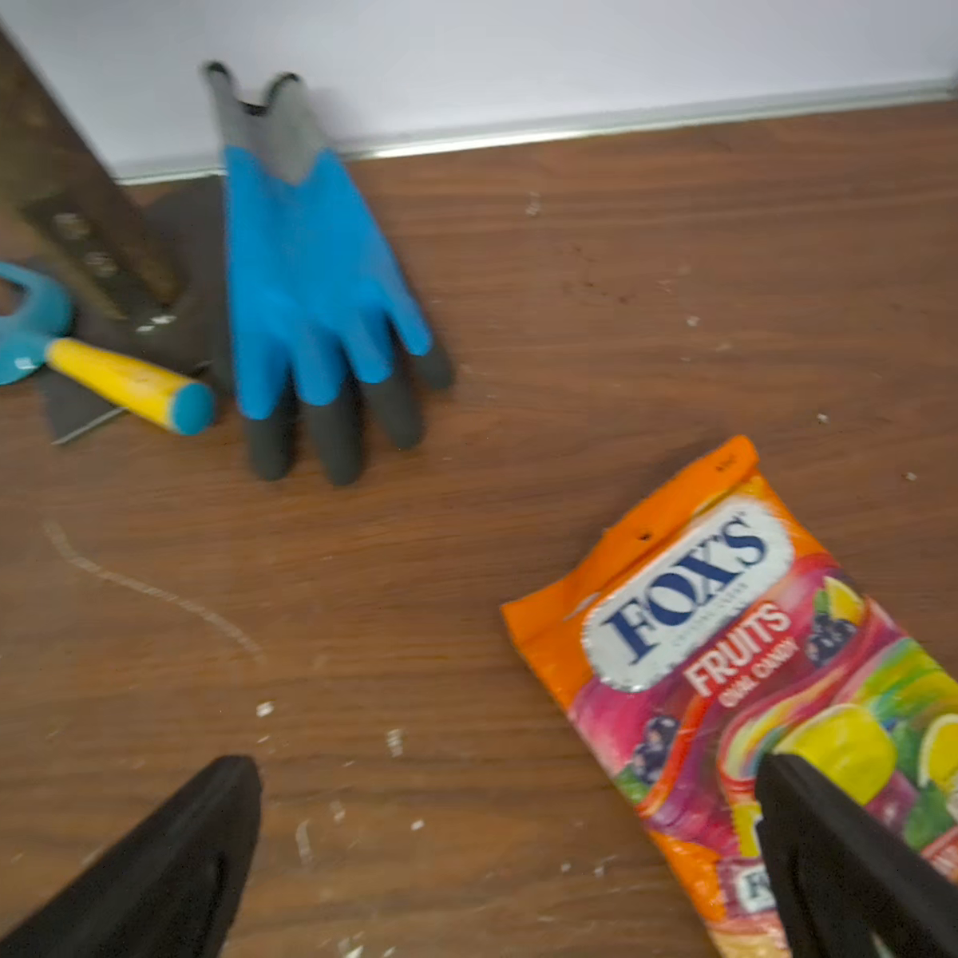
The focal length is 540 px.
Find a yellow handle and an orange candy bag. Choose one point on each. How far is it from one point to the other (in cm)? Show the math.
Yellow handle: pixel (165, 397), depth ≈ 26.4 cm
Orange candy bag: pixel (708, 647), depth ≈ 21.3 cm
Gap across the image ≈ 26.6 cm
Depth gap = 26.4 - 21.3 = 5.1 cm
Straight-line distance = sqrt(gap across the image^2 + depth gap^2) = sqrt(26.6^2 + 5.1^2) = 27.1 cm
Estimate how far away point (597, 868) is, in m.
0.201
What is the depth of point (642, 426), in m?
0.280
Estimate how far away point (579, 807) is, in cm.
21.0
